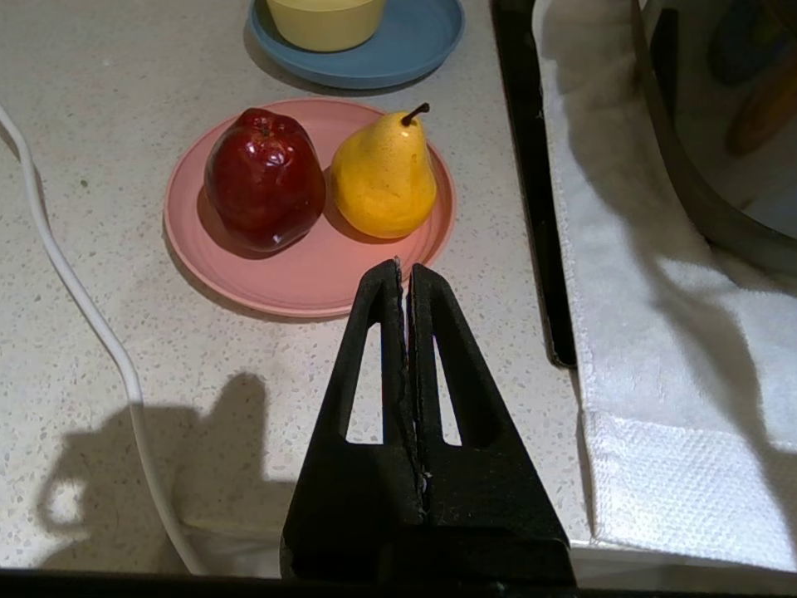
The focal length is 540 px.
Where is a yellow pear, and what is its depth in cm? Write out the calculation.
Position in the image: (382, 167)
Edge pixels: (378, 119), (389, 238)
Size in pixels = √((389 − 378)² + (238 − 119)²) = 120 px
Physical size ≈ 7.2 cm
Distance from the camera = focal length × physical size / size in pixels = 540 × 7.2 / 120 = 32.4 cm
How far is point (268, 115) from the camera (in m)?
0.29
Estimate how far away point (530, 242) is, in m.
0.36
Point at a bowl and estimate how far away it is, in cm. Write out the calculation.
Position in the image: (323, 26)
Edge pixels: (276, 26), (378, 26)
Size in pixels = 378 − 276 = 102 px
Physical size ≈ 8.3 cm
Distance from the camera = focal length × physical size / size in pixels = 540 × 8.3 / 102 = 43.9 cm
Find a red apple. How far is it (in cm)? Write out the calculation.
Position in the image: (264, 181)
Edge pixels: (232, 124), (299, 237)
Size in pixels = √((299 − 232)² + (237 − 124)²) = 131 px
Physical size ≈ 7.4 cm
Distance from the camera = focal length × physical size / size in pixels = 540 × 7.4 / 131 = 30.5 cm
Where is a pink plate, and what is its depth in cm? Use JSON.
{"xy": [297, 283], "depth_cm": 33.2}
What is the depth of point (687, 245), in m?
0.35
